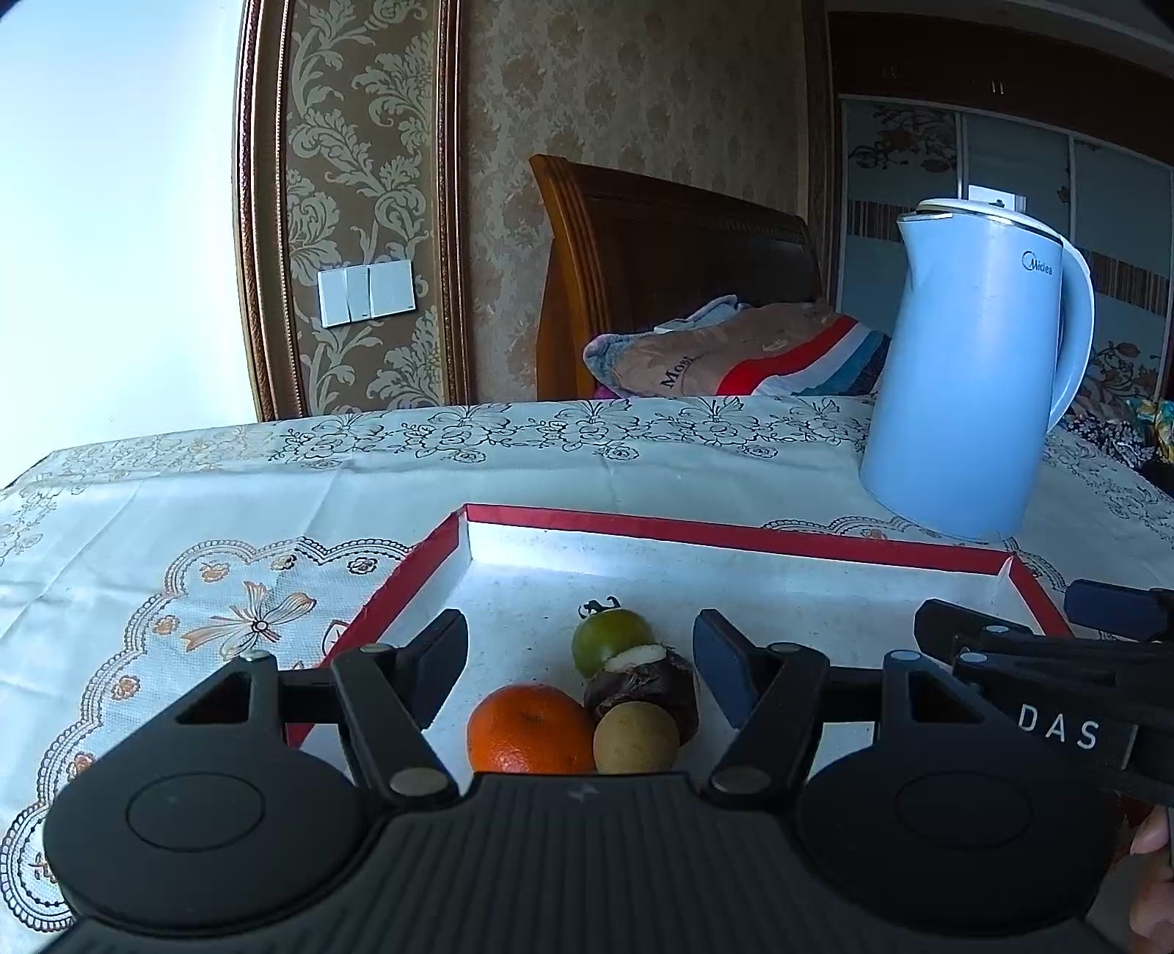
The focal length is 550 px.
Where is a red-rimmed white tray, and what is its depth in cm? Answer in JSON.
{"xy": [519, 571], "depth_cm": 29.1}
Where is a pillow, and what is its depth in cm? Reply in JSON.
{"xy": [792, 346], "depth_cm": 129.8}
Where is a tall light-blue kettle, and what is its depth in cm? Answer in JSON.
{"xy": [992, 336], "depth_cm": 27.9}
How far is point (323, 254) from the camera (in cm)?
72.6
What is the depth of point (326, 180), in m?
0.68
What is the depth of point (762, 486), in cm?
39.1
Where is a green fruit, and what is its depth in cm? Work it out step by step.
Position in the image: (609, 630)
Edge pixels: (572, 650), (636, 613)
Apparent size = √((636 - 572)² + (650 - 613)²) = 74 px
Physical size ≈ 3.0 cm
Depth = focal length · physical size / apparent size = 550 · 3.0 / 74 = 22.3 cm
